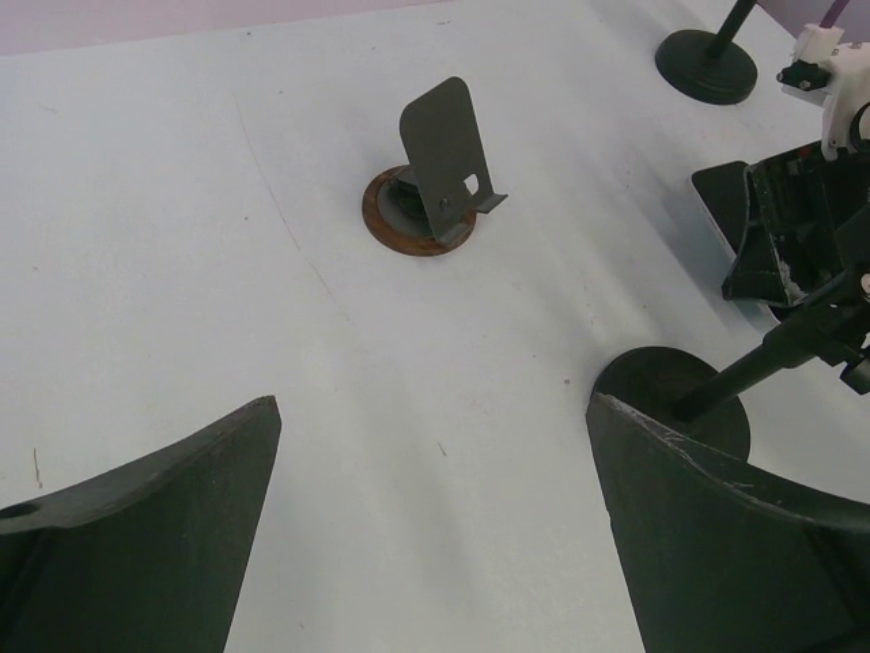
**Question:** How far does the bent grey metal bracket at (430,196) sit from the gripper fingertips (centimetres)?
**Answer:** 25.0

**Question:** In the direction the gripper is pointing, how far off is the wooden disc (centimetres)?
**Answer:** 23.3

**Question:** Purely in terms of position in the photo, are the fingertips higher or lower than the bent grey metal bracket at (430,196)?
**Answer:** lower

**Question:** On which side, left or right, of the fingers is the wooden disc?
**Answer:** left

